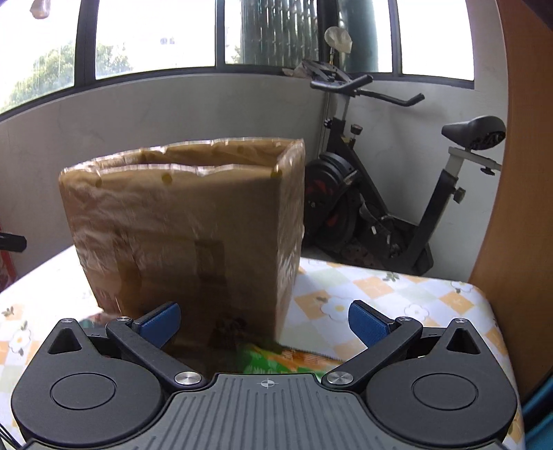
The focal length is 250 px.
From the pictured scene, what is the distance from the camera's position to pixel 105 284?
0.318 meters

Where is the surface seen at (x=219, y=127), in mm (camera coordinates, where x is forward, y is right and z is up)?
(1255, -240, 601)

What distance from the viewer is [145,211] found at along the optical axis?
0.765 ft

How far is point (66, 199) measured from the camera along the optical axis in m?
0.259

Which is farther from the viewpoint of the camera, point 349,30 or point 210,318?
point 349,30

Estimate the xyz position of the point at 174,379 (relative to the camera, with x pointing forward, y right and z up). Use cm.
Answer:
(5.7, -2.3, -3.5)

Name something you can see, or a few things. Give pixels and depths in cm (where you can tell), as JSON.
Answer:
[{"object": "box", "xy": [186, 225], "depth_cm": 23.3}, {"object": "wooden panel", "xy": [518, 207]}, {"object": "exercise bike", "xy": [363, 207], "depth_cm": 88.6}]

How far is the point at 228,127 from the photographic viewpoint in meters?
1.282

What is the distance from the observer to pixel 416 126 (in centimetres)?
103.1

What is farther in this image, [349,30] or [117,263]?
[349,30]

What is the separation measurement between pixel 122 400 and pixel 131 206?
22.6 cm

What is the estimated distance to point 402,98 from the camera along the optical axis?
3.456ft

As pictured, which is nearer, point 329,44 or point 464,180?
point 464,180

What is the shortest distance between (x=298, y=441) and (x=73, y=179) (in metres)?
0.329

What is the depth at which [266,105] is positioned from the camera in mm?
1340

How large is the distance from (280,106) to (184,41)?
0.704m

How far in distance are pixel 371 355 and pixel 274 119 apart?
5.042ft

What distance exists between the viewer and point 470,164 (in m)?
0.804
